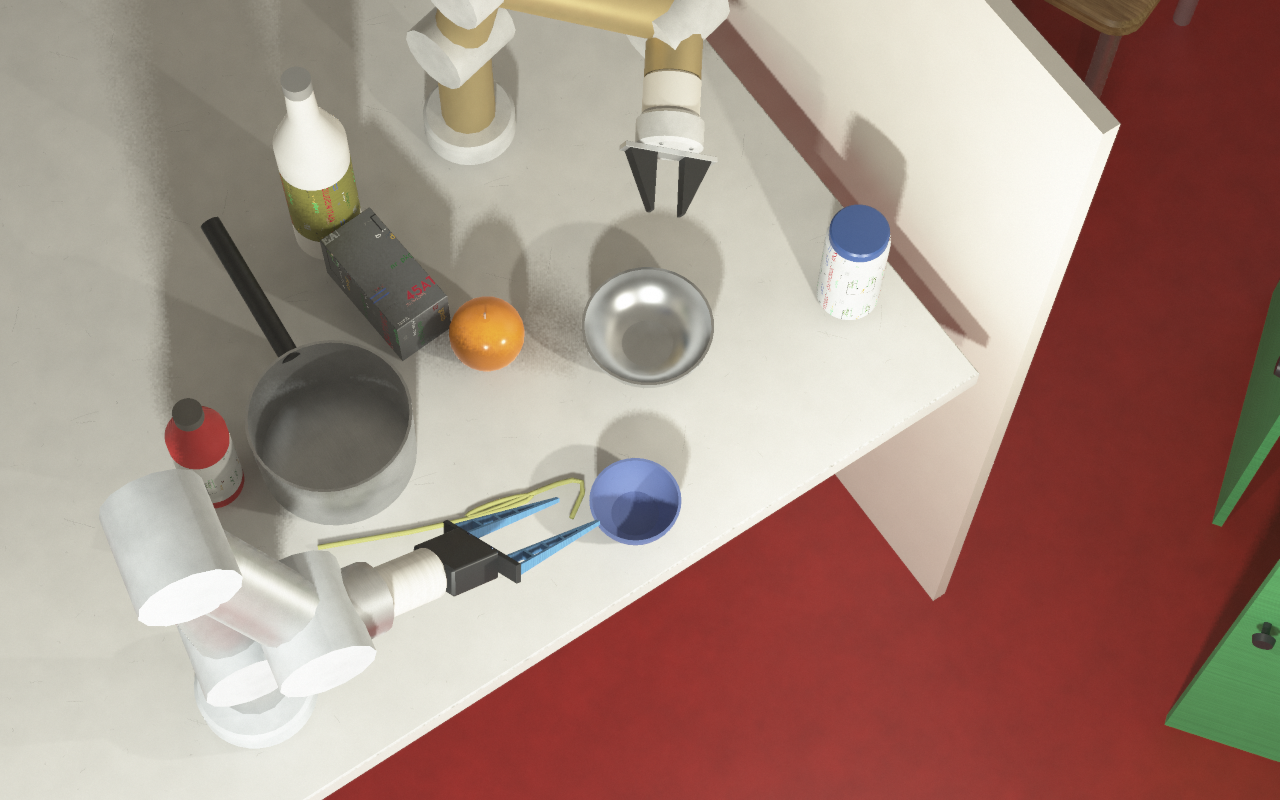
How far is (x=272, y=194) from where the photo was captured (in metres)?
2.567

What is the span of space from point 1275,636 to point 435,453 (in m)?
1.038

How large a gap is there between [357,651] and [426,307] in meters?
0.496

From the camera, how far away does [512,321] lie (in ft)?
7.977

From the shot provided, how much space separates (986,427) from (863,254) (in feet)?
1.300

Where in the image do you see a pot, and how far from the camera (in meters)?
(322, 415), 2.449 meters

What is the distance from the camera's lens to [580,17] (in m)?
2.359

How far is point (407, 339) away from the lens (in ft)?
8.031

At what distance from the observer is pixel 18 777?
228.3cm

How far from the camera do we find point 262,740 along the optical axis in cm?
227.4

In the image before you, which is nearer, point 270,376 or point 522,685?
point 270,376

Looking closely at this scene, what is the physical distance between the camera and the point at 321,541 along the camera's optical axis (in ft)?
7.850

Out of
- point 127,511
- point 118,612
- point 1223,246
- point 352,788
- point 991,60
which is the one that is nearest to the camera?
point 127,511

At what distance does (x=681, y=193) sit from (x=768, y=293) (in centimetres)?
17.7

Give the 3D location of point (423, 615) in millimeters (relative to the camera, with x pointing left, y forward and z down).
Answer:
(221, 2360, 220)

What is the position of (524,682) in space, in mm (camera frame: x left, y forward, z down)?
(156, 3127, 381)

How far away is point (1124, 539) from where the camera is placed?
3225 mm

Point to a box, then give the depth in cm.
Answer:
(386, 283), 243.9 cm

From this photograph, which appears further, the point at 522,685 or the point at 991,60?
the point at 522,685
